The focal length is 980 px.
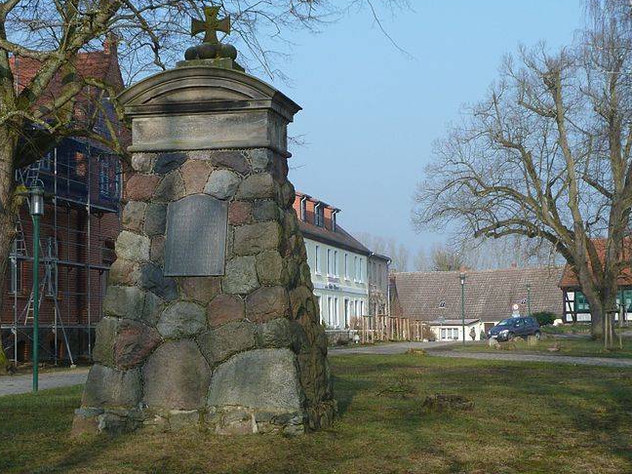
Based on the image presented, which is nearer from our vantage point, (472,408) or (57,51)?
(472,408)

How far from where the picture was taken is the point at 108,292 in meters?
9.21

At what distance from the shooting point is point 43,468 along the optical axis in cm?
728

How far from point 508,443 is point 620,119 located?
8.80 m

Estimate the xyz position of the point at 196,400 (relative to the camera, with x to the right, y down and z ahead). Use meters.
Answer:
(-1.09, 1.49, 8.90)

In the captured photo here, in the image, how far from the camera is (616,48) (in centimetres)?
1291

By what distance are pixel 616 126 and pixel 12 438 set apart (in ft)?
40.2

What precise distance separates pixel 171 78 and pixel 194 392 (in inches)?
117

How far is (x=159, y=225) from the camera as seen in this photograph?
9302 millimetres

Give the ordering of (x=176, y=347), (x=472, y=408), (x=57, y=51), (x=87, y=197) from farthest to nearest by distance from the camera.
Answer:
(x=87, y=197)
(x=57, y=51)
(x=472, y=408)
(x=176, y=347)

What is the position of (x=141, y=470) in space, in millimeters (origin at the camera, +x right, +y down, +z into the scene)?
(-1288, 1729, 7187)

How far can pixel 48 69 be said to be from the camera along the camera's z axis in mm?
19995

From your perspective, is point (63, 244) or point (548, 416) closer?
point (548, 416)

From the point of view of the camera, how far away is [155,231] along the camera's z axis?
930 cm

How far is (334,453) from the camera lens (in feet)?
26.0

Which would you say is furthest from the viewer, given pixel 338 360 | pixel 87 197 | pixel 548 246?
pixel 548 246

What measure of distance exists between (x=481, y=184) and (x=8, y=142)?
27.4 metres

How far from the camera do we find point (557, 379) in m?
16.8

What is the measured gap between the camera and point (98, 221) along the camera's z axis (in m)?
33.4

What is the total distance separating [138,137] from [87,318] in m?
23.9

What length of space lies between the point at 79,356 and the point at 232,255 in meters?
23.1

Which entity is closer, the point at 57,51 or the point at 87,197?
the point at 57,51

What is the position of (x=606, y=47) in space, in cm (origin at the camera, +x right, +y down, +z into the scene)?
(393, -257, 1342)
